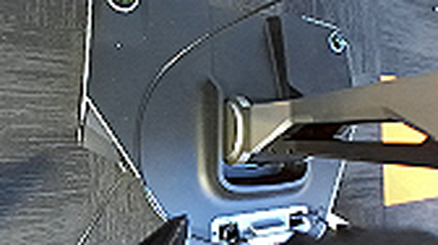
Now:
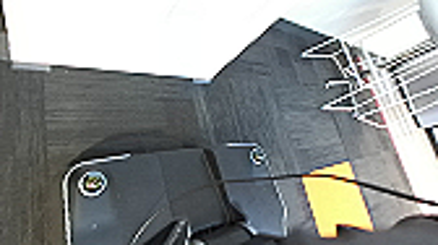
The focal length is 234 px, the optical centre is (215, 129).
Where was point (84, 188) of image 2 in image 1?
[113, 0]
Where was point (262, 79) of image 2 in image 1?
out of view
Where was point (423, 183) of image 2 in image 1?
out of view
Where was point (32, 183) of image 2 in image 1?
[76, 20]
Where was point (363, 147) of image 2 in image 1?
out of view
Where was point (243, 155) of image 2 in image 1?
[320, 35]
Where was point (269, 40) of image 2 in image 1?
out of view
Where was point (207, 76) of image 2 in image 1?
out of view
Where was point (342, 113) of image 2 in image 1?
out of view
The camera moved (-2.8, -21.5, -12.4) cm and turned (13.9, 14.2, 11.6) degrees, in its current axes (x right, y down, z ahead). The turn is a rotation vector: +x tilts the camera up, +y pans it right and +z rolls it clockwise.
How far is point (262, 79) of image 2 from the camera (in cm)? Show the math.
In image 1: out of view, so can't triangulate
Depth ≈ 147.3 cm
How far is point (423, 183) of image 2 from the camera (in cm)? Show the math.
In image 1: out of view, so can't triangulate
Depth ≈ 229.1 cm
